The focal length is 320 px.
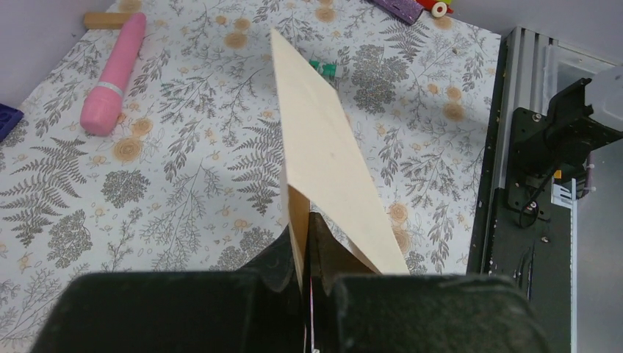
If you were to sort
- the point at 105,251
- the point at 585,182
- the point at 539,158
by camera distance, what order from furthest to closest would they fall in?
the point at 585,182 → the point at 539,158 → the point at 105,251

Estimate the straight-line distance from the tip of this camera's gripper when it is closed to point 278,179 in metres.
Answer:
0.324

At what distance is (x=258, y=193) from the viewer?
1.501ft

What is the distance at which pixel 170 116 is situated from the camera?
0.489m

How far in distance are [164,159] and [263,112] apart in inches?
6.51

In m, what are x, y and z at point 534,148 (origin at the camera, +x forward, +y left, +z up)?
(0.476, -0.337, 0.047)

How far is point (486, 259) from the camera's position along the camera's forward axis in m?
0.458

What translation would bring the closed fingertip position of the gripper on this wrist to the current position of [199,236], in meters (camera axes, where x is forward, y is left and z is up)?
(0.276, 0.151, -0.058)

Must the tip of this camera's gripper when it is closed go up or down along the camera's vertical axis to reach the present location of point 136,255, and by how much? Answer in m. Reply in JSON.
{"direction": "down", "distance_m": 0.080}

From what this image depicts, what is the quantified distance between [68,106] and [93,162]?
0.360 ft

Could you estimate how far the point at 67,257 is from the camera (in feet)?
1.306

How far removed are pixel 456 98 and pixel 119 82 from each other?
555 millimetres

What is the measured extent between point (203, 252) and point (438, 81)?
48.8cm

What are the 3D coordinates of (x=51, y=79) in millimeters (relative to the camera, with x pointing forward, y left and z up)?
(491, 412, 157)

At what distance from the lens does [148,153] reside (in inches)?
18.20

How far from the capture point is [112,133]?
468 millimetres

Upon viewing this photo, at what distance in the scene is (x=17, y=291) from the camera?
0.378 m

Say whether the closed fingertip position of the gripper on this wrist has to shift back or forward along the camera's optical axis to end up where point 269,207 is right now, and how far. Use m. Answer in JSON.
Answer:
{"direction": "forward", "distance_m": 0.302}

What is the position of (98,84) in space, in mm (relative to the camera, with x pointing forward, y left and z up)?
(450, 309, 137)

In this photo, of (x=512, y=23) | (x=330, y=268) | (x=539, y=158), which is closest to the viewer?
(x=330, y=268)

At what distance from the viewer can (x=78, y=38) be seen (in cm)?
53.3

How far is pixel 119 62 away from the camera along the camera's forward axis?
18.91 inches

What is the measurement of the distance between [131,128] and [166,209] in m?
0.145

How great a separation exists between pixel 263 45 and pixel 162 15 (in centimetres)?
19.1

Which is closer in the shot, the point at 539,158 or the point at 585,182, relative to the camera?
the point at 539,158

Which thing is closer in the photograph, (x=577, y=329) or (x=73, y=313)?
(x=73, y=313)

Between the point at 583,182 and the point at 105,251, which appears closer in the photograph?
the point at 105,251
